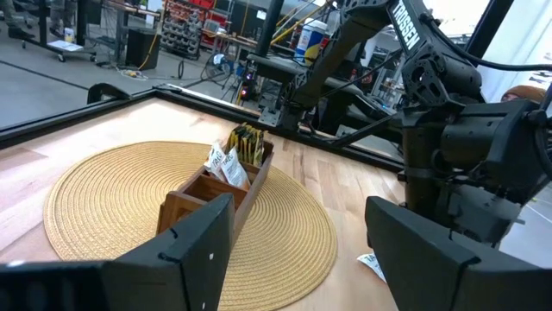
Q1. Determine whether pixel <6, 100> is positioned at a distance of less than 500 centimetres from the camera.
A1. Yes.

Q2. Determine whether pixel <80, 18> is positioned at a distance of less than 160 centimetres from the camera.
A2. No.

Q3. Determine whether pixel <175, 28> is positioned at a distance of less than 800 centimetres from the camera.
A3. Yes.

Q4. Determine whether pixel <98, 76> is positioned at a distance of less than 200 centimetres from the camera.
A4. No.

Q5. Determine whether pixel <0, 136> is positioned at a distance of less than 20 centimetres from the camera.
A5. No.

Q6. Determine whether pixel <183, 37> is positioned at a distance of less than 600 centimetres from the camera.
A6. Yes.

